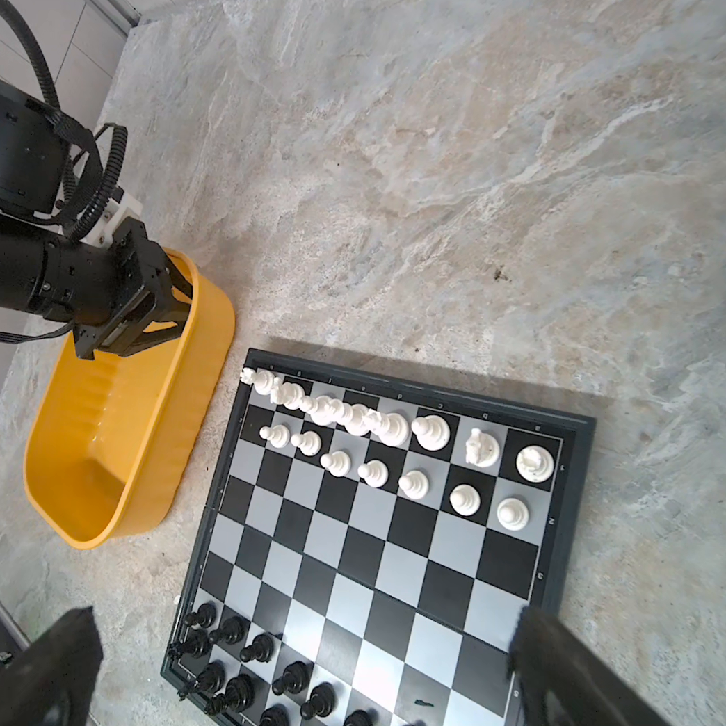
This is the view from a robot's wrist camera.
> Based on the photo, which is farther from the gripper's fingertips: the board at 389,587 or the yellow tray at 120,416?
yellow tray
> quick one: in the image, would the board at 389,587 go down or up to get to the white chessmen at 533,460?
up
> To reach the white chessmen at 533,460, which way would the black chessmen at 320,704 need to slide across the image, right or left?
right
